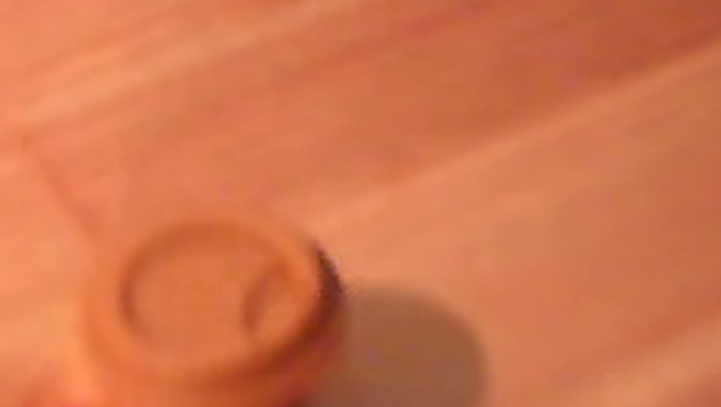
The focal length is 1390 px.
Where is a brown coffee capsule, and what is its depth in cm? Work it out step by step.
Location: (214, 309)
Opposite edges: (87, 306), (316, 387)
Span in pixels = sqrt((316 - 87)^2 + (387 - 306)^2) = 243 px
Actual span: about 2.8 cm
Depth = focal length * actual span / span in pixels = 1390 * 2.8 / 243 = 16.0 cm
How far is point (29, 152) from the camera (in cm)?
22.0
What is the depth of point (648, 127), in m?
0.22
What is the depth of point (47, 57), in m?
0.23
